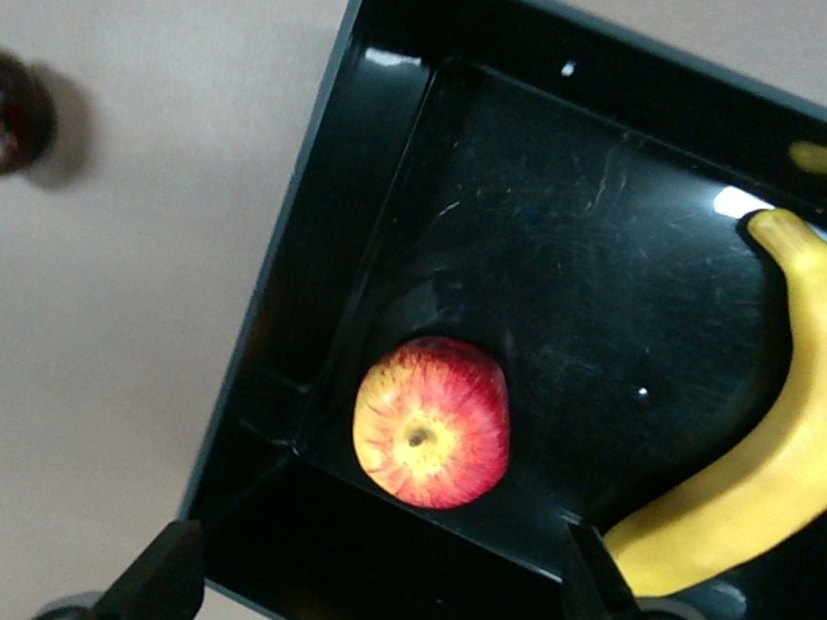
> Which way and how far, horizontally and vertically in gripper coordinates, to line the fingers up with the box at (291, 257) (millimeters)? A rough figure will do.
36 to the left / 82 up
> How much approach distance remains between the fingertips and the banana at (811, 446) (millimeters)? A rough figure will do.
81
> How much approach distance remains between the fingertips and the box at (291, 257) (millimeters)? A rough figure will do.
62
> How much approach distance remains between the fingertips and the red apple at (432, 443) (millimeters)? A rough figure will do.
85
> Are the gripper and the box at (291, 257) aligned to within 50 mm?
no
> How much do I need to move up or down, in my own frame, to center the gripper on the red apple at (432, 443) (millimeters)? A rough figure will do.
7 up
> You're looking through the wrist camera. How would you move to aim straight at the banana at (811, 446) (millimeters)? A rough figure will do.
167 to the right / 7 up
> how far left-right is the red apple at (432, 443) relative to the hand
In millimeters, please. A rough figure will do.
15 to the right
